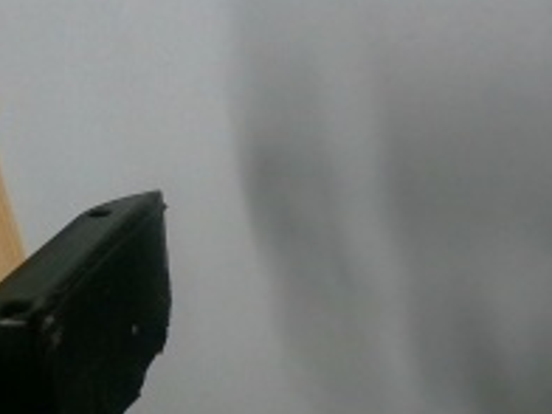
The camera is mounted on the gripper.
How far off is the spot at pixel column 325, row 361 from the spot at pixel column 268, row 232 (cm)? about 3 cm
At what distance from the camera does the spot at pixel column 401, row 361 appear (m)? about 0.13 m
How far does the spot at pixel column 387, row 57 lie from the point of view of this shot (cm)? about 11 cm
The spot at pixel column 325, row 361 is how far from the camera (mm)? about 135 mm
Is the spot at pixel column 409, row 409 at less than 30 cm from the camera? yep
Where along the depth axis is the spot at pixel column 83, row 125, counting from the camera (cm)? about 14 cm
